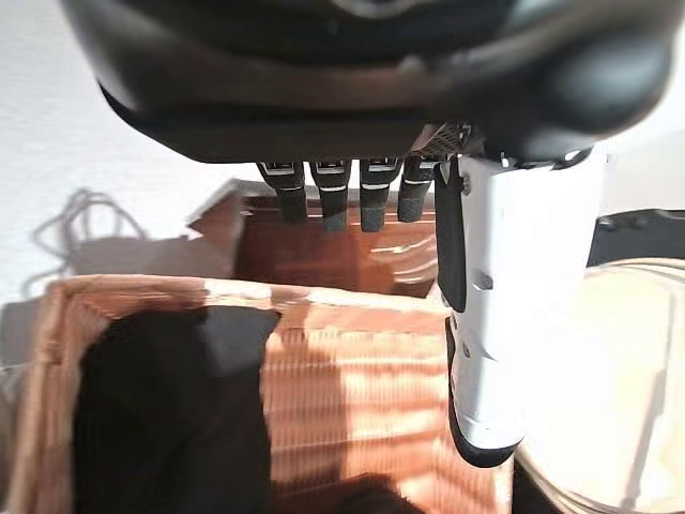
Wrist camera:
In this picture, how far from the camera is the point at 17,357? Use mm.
447 millimetres
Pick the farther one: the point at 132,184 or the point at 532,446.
the point at 132,184
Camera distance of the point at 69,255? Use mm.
488 millimetres
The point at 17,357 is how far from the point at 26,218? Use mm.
185 millimetres
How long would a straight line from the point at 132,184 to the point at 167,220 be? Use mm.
73 millimetres
